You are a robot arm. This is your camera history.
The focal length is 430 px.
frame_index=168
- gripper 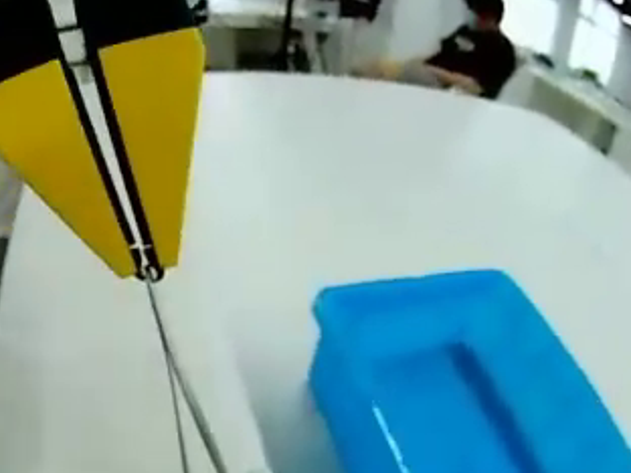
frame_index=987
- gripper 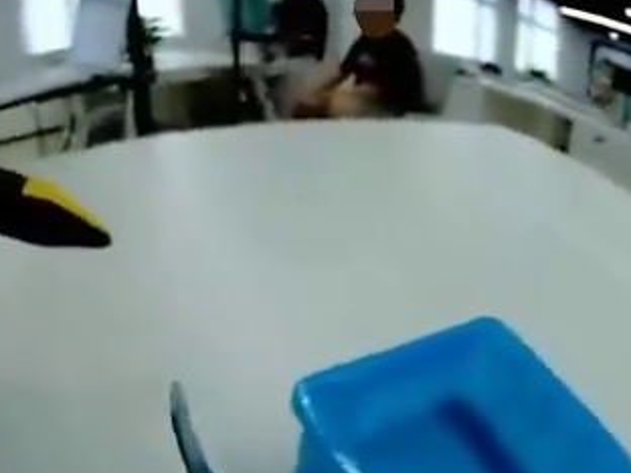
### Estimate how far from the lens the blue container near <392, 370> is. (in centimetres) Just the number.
18.0

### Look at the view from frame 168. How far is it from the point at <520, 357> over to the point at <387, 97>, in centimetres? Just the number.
60.4

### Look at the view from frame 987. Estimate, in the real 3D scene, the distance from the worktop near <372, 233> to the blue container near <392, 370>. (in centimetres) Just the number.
23.3

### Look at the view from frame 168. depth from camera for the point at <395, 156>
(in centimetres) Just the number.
48.9

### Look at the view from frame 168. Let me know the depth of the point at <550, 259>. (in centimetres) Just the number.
37.7

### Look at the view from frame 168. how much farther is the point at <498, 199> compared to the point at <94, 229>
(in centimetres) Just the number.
38.5

